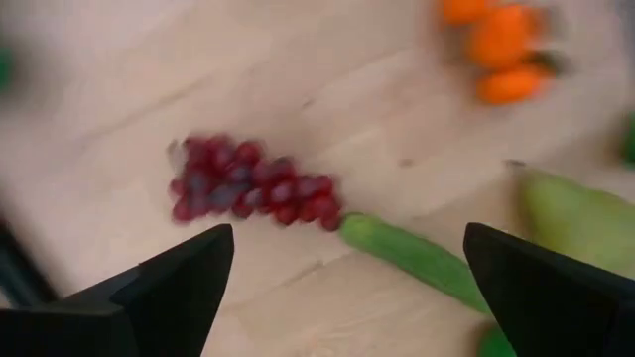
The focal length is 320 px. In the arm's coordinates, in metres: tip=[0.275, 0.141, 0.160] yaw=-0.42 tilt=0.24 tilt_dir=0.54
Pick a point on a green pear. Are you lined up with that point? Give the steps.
Green pear: pixel (580, 218)
Spot straight below the gripper: (309, 181)
Error right in the image ≈ 0.211 m
Error up in the image ≈ -0.032 m
Image right, in the arm's axes = (cos(yaw), sin(yaw)) = (cos(-0.42), sin(-0.42)) = (0.913, -0.408)
Image up, in the arm's axes = (-sin(yaw), cos(yaw)) = (0.408, 0.913)
Move = error right × image right + error up × image up = 0.211 × (0.913, -0.408) + (-0.032) × (0.408, 0.913) = (0.180, -0.115) m
Goal = tip + move = (0.275, 0.141) + (0.180, -0.115) = (0.455, 0.026) m
Distance to move = √(0.180² + (-0.115)²) = 0.214 m
Lined up (within 0.02 m)? 0.214 ≥ 0.02, so no
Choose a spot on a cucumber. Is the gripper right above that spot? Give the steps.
Cucumber: pixel (371, 236)
Spot straight below the gripper: (309, 181)
Error right in the image ≈ 0.049 m
Error up in the image ≈ -0.046 m
Image right, in the arm's axes = (cos(yaw), sin(yaw)) = (cos(-0.42), sin(-0.42)) = (0.913, -0.408)
Image up, in the arm's axes = (-sin(yaw), cos(yaw)) = (0.408, 0.913)
Move = error right × image right + error up × image up = 0.049 × (0.913, -0.408) + (-0.046) × (0.408, 0.913) = (0.026, -0.062) m
Goal = tip + move = (0.275, 0.141) + (0.026, -0.062) = (0.301, 0.079) m
Distance to move = √(0.026² + (-0.062)²) = 0.067 m
Lined up (within 0.02 m)? 0.067 ≥ 0.02, so no
